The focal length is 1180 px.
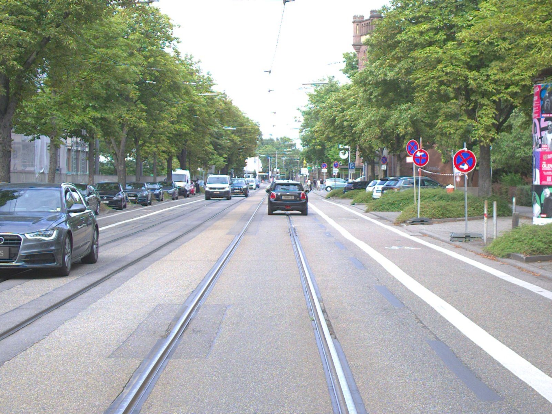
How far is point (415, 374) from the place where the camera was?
926 centimetres

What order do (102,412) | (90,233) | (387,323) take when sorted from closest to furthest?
(102,412)
(387,323)
(90,233)

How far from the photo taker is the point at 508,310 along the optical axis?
14.2 m

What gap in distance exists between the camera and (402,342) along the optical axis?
11.1 metres

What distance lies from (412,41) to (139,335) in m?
34.2

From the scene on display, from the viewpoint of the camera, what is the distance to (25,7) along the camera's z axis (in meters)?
34.9

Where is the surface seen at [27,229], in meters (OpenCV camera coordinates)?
(-3.77, 0.34, 17.94)

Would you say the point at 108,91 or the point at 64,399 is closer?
the point at 64,399

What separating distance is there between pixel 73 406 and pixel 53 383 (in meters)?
0.95

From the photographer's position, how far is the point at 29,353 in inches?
400

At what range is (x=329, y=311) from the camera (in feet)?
45.7

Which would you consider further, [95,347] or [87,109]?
[87,109]

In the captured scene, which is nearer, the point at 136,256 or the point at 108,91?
the point at 136,256

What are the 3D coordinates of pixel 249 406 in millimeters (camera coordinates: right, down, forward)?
(-177, 1317, 7865)

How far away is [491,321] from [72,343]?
4.75 metres

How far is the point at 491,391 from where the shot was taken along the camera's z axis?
8598 mm

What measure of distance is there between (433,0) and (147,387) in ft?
123

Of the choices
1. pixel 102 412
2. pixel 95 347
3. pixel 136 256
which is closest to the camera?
pixel 102 412

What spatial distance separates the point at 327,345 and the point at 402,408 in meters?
3.07

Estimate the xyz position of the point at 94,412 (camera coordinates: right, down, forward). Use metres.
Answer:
(-1.19, 1.33, 7.72)

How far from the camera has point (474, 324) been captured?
12.7 m

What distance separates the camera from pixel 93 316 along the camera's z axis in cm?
1295

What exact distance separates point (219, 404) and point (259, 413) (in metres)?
0.36
